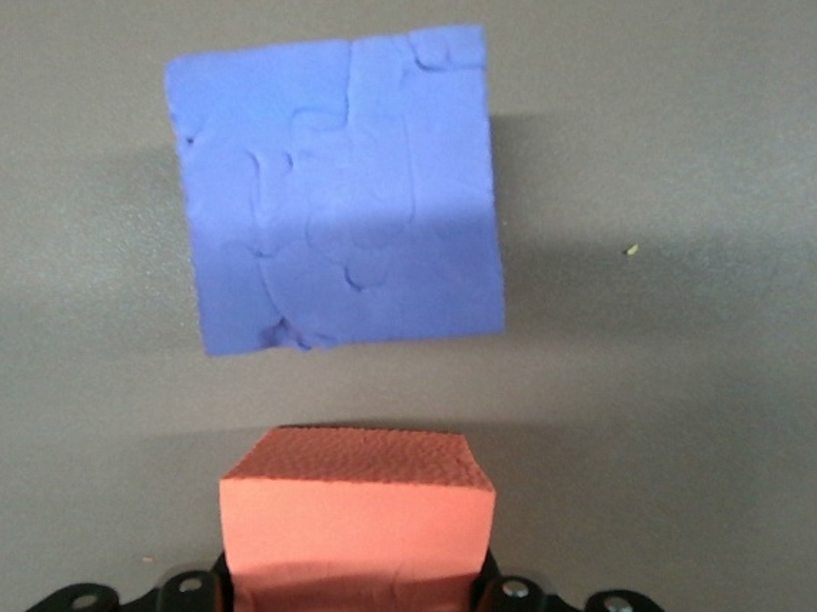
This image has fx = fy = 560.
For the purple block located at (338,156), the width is 5.8 centimeters.
